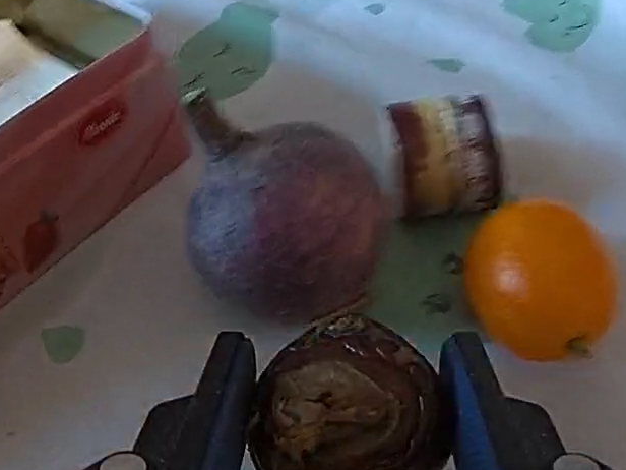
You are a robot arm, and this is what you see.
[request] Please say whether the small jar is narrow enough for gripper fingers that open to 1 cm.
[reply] No
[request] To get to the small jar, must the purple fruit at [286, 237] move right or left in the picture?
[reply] Right
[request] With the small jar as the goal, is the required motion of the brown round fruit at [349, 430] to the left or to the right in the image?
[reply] Right
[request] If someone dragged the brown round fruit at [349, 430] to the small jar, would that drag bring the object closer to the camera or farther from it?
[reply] Farther
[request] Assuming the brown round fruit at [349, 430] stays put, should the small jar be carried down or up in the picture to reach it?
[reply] Down
